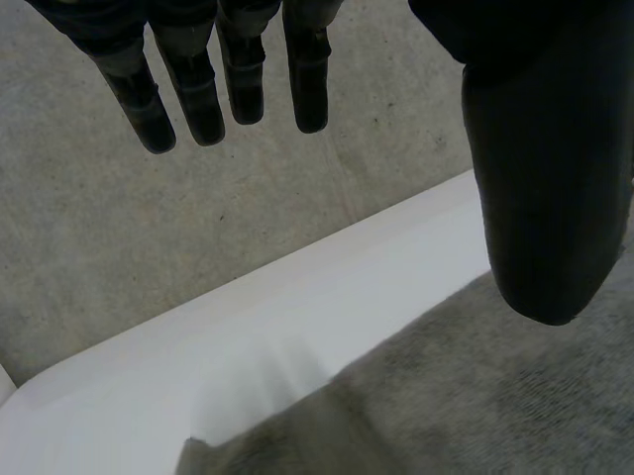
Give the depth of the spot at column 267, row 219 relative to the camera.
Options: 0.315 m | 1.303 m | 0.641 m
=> 0.641 m
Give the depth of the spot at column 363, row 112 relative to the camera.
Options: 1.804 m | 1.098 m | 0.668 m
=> 0.668 m
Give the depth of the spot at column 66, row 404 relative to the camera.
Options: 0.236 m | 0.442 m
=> 0.442 m
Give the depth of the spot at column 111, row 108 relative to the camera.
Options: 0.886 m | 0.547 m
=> 0.547 m
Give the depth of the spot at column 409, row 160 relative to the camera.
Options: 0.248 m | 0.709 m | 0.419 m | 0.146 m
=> 0.709 m
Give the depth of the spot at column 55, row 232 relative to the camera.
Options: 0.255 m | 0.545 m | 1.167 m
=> 0.545 m
